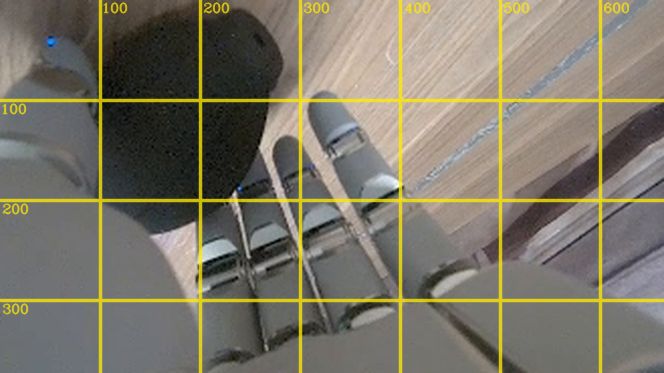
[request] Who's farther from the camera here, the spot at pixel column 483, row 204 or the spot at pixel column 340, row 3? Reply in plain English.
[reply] The spot at pixel column 483, row 204 is further.
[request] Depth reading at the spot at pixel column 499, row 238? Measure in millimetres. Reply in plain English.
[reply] Estimated at 625 mm.
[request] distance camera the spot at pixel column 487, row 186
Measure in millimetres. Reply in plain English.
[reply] Estimated at 525 mm.
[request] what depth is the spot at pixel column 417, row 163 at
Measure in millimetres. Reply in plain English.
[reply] 358 mm, roughly.
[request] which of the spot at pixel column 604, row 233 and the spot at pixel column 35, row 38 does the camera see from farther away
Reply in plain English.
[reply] The spot at pixel column 604, row 233 is the more distant one.
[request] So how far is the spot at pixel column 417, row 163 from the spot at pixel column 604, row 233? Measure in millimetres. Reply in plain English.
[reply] Estimated: 283 mm.
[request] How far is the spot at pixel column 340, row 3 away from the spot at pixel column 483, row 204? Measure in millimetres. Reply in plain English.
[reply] ~465 mm
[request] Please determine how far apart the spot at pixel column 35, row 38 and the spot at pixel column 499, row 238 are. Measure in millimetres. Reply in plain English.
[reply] roughly 593 mm
